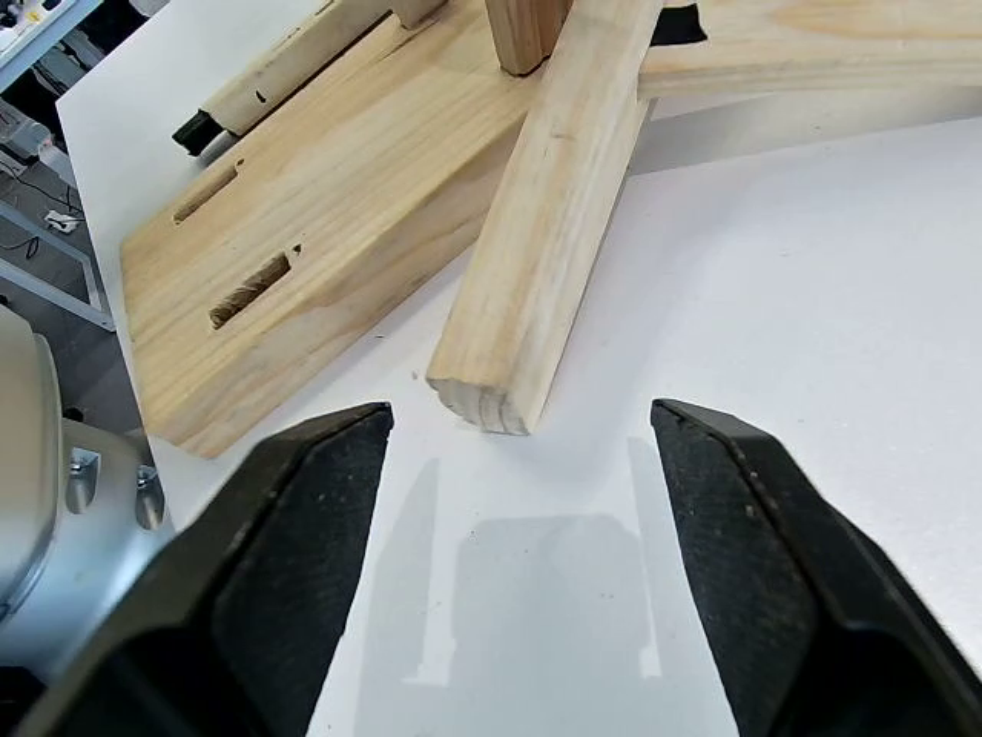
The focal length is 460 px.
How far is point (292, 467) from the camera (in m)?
0.066
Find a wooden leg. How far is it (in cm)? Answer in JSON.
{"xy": [499, 352], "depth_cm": 12.0}
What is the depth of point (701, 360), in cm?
13.4
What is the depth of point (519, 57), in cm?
16.8
